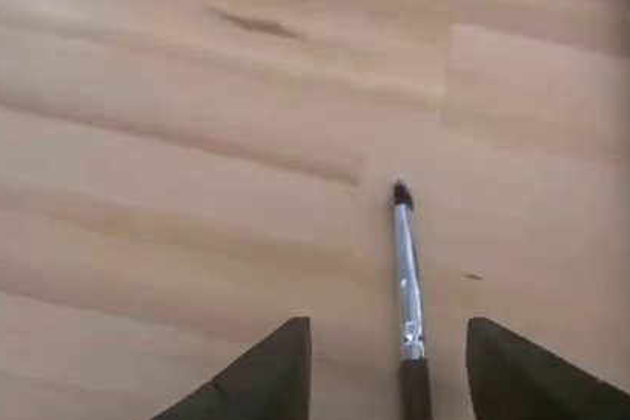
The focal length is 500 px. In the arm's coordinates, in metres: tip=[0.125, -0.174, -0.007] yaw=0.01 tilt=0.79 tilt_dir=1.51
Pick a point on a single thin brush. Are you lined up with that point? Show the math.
Single thin brush: at (404, 320)
Spot straight below the gripper: (382, 359)
Error right in the picture ≈ 0.006 m
Error up in the picture ≈ 0.011 m
Picture right, in the arm's axes = (cos(yaw), sin(yaw)) = (cos(0.01), sin(0.01)) = (1.000, 0.010)
Picture up, in the arm's axes = (-sin(yaw), cos(yaw)) = (-0.010, 1.000)
Move = error right × picture right + error up × picture up = 0.006 × (1.000, 0.010) + 0.011 × (-0.010, 1.000) = (0.006, 0.011) m
Target = tip + move = (0.125, -0.174) + (0.006, 0.011) = (0.131, -0.163) m
Distance to move = √(0.006² + 0.011²) = 0.013 m
Lined up (within 0.02 m)? 0.013 < 0.02, so yes
